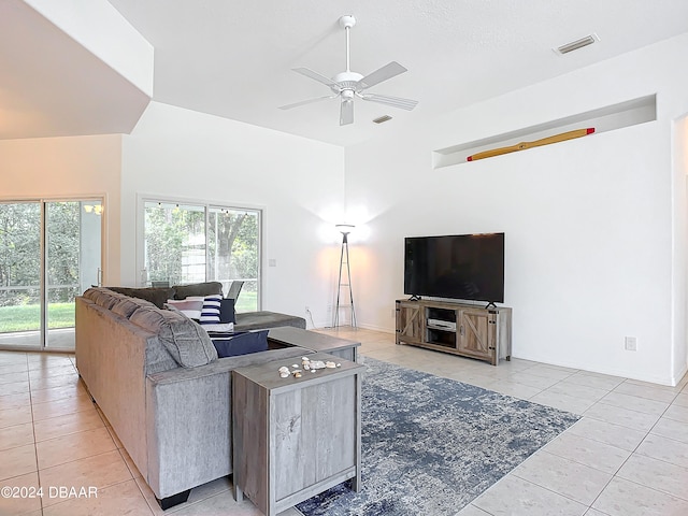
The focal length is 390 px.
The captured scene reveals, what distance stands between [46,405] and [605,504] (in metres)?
3.84

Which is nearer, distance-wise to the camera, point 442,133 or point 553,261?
point 553,261

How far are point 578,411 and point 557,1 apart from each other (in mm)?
3130

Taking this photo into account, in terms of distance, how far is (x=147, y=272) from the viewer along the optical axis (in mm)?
5008

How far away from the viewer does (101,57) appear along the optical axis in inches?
113

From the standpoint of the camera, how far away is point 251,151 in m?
5.86

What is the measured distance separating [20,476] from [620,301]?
4.86 metres

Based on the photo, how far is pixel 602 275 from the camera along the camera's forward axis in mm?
4000

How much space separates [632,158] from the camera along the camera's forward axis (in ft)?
12.5

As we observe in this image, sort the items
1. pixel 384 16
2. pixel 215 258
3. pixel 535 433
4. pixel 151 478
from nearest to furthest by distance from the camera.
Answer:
pixel 151 478 < pixel 535 433 < pixel 384 16 < pixel 215 258

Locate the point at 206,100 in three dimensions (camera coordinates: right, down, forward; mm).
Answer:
(-1701, -1955, 4891)

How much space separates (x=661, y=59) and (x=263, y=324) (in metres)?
4.61

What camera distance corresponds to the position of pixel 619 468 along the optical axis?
2.23 m

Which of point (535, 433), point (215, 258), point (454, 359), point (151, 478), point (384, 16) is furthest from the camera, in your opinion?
point (215, 258)

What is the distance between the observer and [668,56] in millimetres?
3584

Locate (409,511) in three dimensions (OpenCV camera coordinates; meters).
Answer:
(0.30, 1.18, 1.84)

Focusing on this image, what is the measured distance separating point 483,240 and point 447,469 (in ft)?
9.90

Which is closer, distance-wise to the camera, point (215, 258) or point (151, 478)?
point (151, 478)

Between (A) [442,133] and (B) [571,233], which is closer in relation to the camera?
(B) [571,233]

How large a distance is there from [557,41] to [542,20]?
43cm

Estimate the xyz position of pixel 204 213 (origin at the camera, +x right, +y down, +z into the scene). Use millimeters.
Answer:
(-1939, -621, 5488)

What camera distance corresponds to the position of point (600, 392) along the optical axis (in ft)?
11.4

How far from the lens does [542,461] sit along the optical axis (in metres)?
2.31
